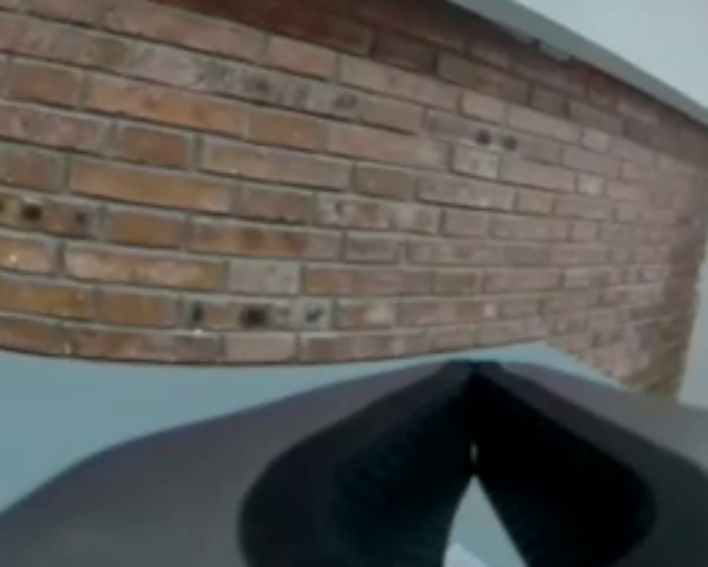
Measured from the camera, the spot at pixel (544, 255) is 84.0 centimeters away.
For the spot at pixel (639, 371) versus the spot at pixel (122, 271), closer to the camera is the spot at pixel (122, 271).
As the crow flies, the spot at pixel (639, 271) to the spot at pixel (639, 371) is 35.6 centimeters.
